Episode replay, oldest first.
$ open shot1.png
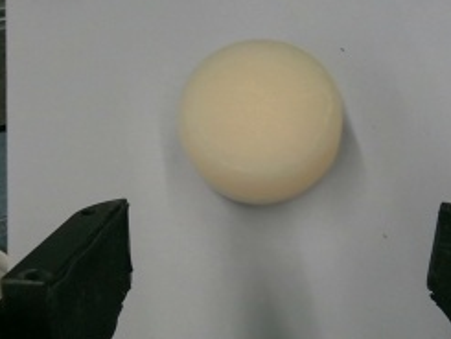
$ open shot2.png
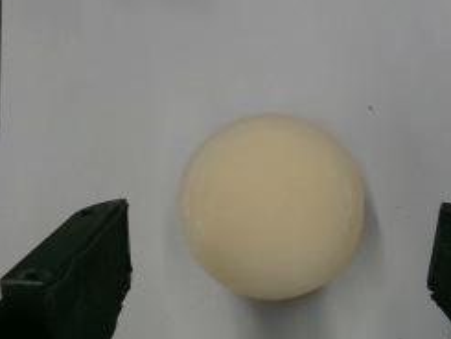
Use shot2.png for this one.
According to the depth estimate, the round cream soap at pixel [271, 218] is 0.129 m from the camera.
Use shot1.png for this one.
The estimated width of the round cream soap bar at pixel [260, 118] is 0.062 m.
